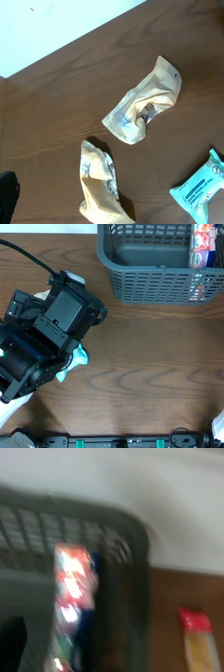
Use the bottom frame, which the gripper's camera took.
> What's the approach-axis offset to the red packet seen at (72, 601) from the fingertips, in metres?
About 0.230 m
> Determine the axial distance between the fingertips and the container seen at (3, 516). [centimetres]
About 24.1 cm
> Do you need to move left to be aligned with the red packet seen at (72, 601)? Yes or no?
Yes
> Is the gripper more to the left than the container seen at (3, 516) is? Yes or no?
No
